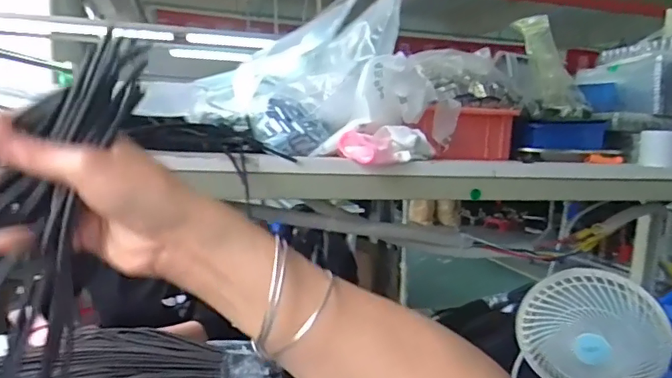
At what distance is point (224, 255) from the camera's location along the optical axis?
293mm

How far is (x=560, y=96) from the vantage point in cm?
83.2

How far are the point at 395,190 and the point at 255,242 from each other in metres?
0.40

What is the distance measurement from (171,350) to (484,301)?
0.79 metres

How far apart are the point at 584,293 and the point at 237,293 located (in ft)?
2.23

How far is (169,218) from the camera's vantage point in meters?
0.29

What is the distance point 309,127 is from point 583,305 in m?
0.52

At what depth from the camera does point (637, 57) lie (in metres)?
0.87

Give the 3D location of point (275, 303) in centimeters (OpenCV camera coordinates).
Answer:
(-3.3, 6.2, 28.1)

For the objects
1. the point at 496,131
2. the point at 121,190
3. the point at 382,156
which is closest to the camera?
the point at 121,190

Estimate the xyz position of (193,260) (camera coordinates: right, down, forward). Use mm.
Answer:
(-81, 41, 294)

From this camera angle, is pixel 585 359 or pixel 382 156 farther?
pixel 585 359

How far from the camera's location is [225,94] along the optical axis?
73.2 cm

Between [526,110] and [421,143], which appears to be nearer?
[421,143]

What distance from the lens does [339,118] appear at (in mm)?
691

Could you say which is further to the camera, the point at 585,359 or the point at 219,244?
the point at 585,359

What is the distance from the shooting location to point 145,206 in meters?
0.29

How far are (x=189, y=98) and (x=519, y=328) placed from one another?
666mm

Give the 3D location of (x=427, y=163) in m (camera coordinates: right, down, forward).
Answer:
(0.112, -0.031, 0.632)

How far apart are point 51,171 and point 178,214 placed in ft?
0.24

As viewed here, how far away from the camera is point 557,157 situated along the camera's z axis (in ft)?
2.79

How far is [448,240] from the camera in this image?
0.73 meters

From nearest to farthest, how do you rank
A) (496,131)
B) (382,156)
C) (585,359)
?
(382,156) < (496,131) < (585,359)
